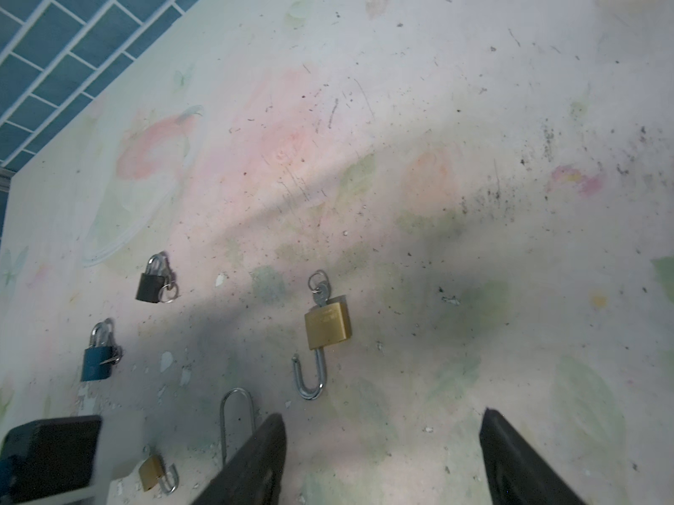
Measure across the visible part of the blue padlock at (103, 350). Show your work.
Physical size ≈ 3.8 cm
Edge pixels: (86, 348), (120, 353)
Apparent size = √((120 - 86)² + (353 - 348)²) = 34 px
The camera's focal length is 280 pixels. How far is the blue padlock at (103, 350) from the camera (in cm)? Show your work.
Depth = focal length · physical size / apparent size = 280 · 3.8 / 34 = 31.3 cm
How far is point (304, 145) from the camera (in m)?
0.272
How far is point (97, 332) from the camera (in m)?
0.345
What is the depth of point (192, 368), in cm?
27.8
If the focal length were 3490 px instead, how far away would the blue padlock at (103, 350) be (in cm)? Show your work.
Depth = focal length · physical size / apparent size = 3490 · 3.8 / 34 = 390.1 cm
